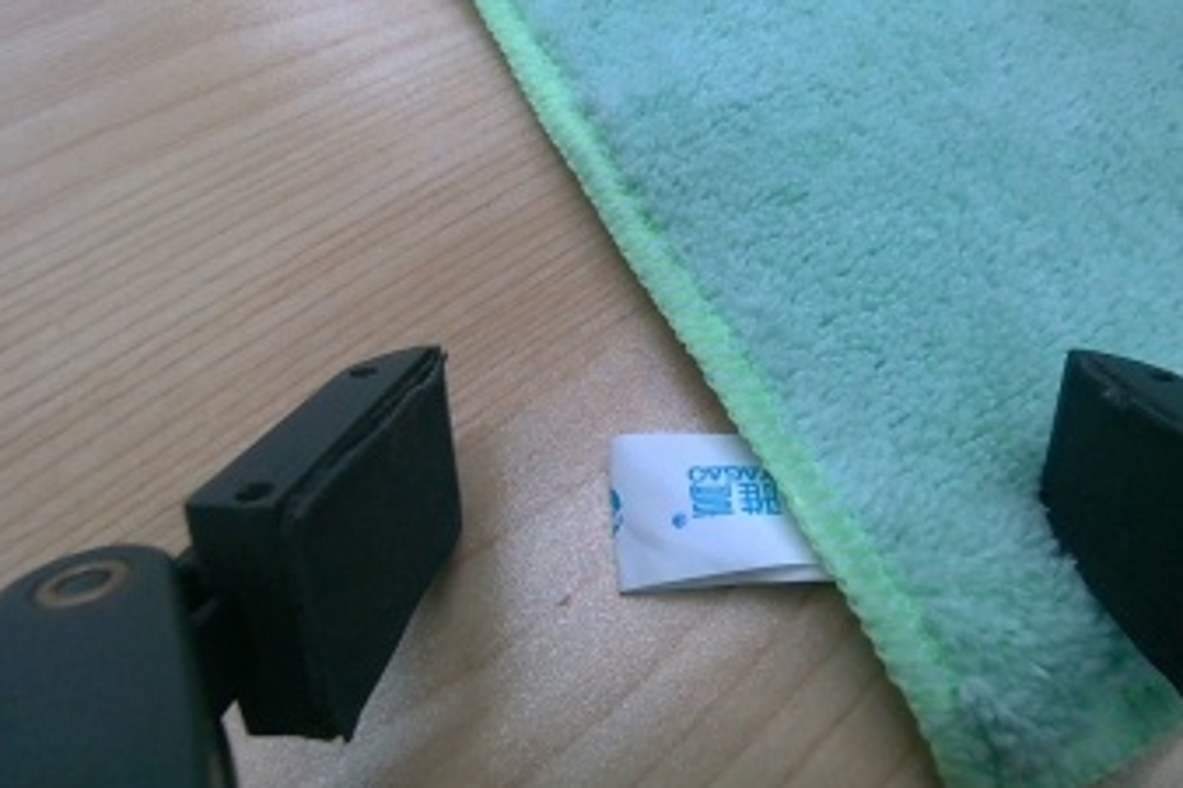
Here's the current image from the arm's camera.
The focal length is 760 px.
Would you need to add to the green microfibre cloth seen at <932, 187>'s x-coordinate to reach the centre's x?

No.

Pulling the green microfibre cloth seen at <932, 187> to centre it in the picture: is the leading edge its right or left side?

Left.

